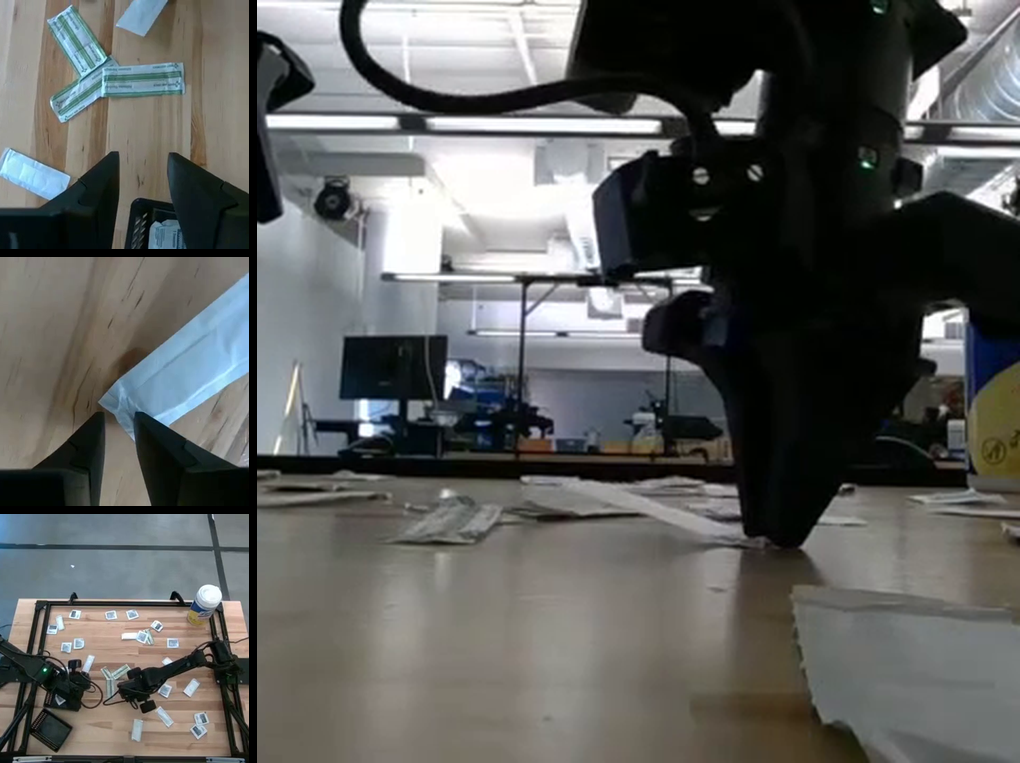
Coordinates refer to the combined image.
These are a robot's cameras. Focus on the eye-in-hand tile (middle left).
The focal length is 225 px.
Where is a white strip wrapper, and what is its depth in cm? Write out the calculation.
Location: (214, 347)
Endpoints: (183, 326), (229, 384)
Span in the image = √((229 − 183)² + (384 − 326)²) = 74 px
Real span ≈ 3.5 cm
Distance = focal length × real span / span in the image = 225 × 3.5 / 74 = 10.6 cm
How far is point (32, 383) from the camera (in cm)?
10.6
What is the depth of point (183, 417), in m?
0.112
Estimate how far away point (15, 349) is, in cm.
10.3
